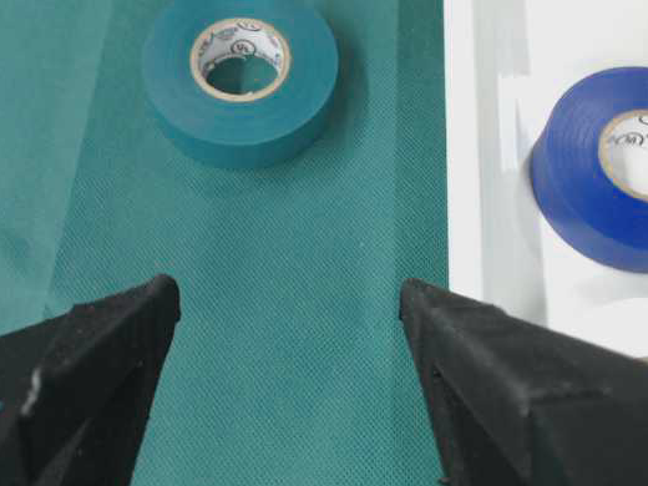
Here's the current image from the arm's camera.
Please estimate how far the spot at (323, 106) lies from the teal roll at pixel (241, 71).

0.045 metres

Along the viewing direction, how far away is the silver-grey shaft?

I can't spot any silver-grey shaft.

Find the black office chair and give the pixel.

This image doesn't seem to have a black office chair in it.

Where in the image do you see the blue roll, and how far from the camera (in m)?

(628, 165), 0.308 metres

